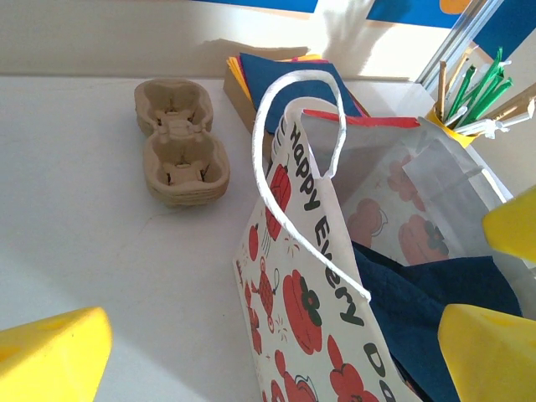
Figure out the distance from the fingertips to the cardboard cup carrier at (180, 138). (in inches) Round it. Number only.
15
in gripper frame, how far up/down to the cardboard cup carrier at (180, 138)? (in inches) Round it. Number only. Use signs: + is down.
2
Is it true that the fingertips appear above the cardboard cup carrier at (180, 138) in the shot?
no
